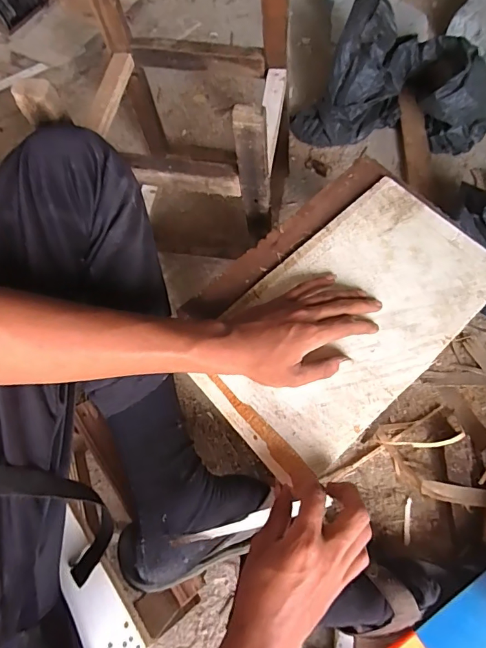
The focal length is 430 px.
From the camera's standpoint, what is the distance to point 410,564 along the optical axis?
22.25 inches

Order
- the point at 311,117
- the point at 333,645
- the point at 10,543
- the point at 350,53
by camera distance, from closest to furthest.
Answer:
the point at 10,543, the point at 333,645, the point at 350,53, the point at 311,117

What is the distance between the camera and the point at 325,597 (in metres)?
0.353

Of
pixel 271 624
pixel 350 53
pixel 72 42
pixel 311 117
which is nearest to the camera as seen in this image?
pixel 271 624

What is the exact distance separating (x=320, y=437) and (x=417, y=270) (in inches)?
8.52

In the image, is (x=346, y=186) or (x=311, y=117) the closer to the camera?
(x=346, y=186)

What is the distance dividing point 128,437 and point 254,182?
320 mm

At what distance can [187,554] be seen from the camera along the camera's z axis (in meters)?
0.485

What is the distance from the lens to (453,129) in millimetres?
739

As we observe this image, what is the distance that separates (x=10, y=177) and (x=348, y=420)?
405 mm

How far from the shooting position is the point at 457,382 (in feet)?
2.144

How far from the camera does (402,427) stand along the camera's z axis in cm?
63.8

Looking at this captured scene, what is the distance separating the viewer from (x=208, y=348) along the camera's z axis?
40.8 centimetres

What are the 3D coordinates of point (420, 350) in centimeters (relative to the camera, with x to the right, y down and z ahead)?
(18.8, 2.7, 44.8)

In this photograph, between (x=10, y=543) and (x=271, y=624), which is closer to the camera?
(x=271, y=624)

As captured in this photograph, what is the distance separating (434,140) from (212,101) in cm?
43.5

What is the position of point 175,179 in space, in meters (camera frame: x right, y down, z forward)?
(-0.079, -0.173, 0.516)

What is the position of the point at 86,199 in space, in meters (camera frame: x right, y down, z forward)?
(-0.151, -0.122, 0.427)

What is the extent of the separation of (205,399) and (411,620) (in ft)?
1.303

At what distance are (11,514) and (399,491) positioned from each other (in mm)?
489

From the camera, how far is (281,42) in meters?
0.531

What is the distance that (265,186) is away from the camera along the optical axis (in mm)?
505

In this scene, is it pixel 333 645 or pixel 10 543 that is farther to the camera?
pixel 333 645
